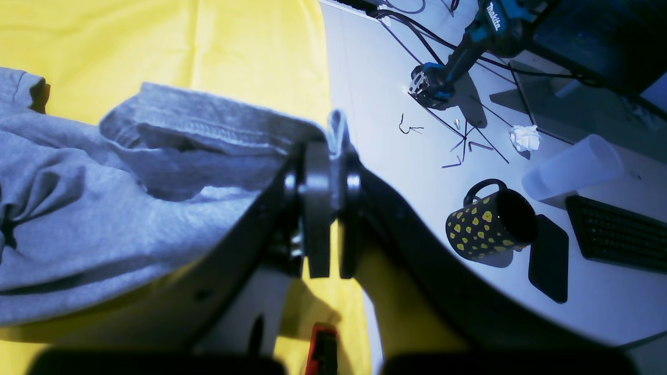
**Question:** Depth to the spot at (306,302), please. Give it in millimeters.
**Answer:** Depth: 372 millimeters.

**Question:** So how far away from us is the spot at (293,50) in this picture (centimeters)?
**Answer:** 53.4 centimeters.

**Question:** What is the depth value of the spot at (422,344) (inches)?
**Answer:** 2.5 inches, roughly.

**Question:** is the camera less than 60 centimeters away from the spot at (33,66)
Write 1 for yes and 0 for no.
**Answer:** 1

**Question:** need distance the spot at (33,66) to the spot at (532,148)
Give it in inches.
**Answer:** 33.6 inches

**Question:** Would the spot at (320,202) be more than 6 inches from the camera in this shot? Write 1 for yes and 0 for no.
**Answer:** 0

